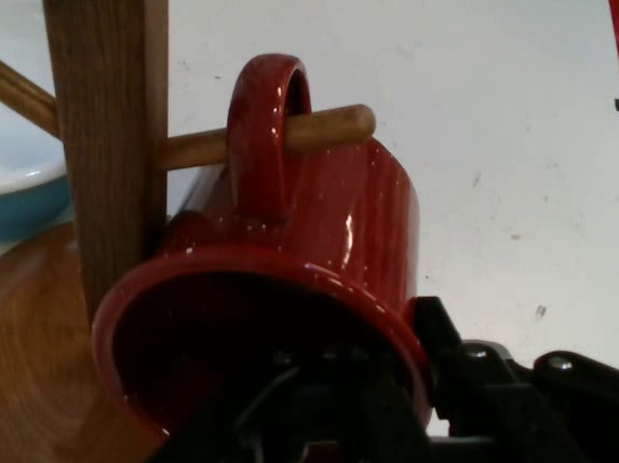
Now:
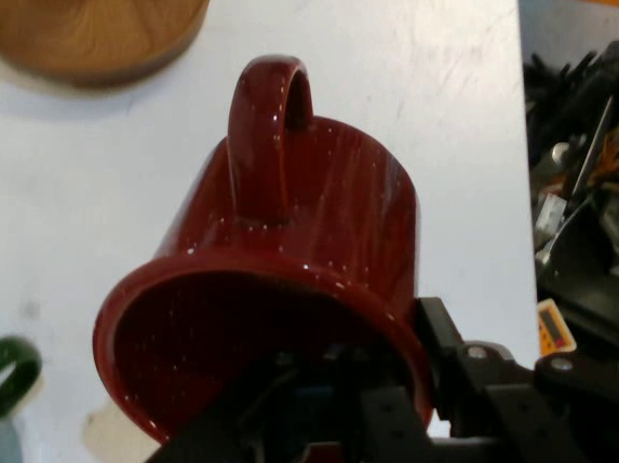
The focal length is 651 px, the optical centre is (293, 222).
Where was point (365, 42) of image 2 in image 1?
out of view
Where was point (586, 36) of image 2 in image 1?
out of view
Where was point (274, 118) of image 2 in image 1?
moved
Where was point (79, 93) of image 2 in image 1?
out of view
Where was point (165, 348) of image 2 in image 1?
moved
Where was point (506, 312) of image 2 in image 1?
out of view
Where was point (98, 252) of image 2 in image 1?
out of view
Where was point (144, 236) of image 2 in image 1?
out of view
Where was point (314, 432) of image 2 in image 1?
moved
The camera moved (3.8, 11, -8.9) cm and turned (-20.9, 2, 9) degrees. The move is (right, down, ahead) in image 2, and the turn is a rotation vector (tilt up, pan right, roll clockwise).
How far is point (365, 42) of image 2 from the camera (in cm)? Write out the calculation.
Match in image 1: out of view, so can't triangulate
Depth ≈ 39.5 cm
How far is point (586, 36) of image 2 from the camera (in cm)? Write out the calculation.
Match in image 1: out of view, so can't triangulate
Depth ≈ 120.5 cm
